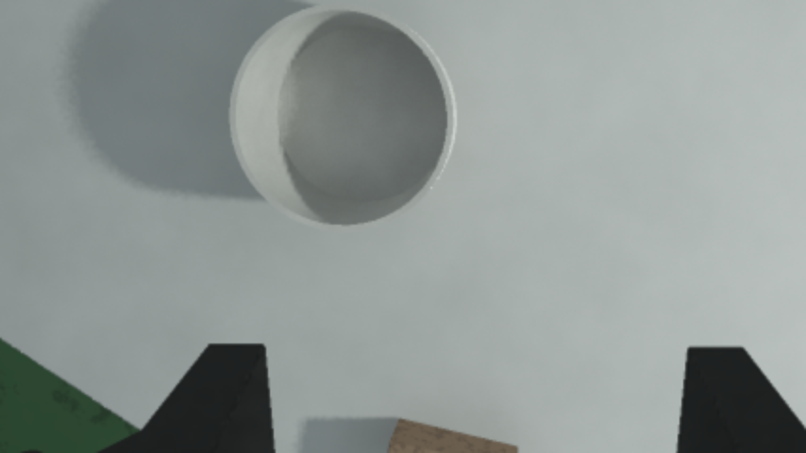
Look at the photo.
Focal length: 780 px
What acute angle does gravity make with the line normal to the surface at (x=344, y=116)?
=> About 0°.
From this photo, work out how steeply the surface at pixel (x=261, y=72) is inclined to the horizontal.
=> About 86°.
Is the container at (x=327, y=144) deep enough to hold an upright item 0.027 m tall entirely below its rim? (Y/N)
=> Y.
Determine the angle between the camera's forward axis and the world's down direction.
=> About 14°.
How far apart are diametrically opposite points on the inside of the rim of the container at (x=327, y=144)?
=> About 0.086 m.
